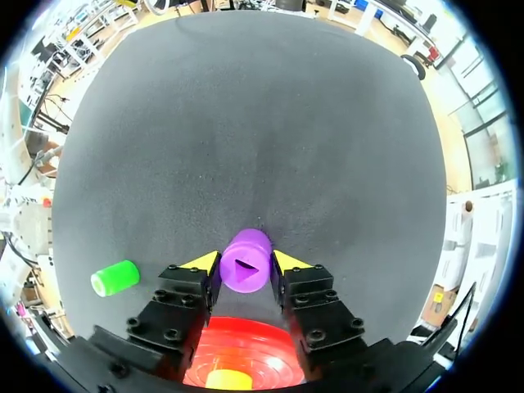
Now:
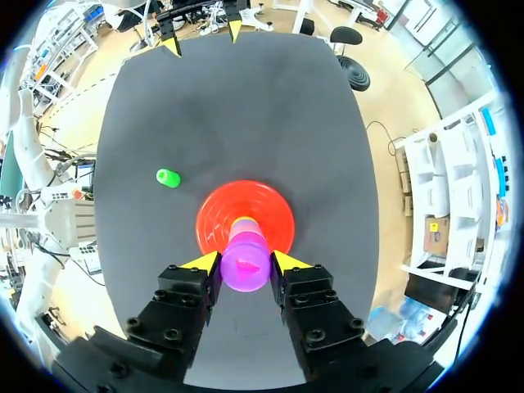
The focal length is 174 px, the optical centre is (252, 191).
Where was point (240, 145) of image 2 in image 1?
hidden
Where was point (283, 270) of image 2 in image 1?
on the gripper
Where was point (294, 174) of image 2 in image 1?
hidden
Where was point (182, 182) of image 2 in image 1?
[141, 281]
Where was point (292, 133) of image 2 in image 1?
[367, 247]
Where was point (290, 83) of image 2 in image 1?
[383, 128]
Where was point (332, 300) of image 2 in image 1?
on the gripper
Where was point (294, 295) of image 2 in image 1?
on the gripper
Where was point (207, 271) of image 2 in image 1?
on the gripper
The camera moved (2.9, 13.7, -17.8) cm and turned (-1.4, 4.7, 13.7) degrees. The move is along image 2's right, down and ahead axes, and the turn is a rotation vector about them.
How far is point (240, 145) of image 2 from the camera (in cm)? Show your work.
Match in image 1: hidden, so can't triangulate
Depth ≈ 31.7 cm
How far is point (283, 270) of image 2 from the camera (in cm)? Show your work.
Match in image 1: it moves with the camera, so can't triangulate
Depth ≈ 8.9 cm
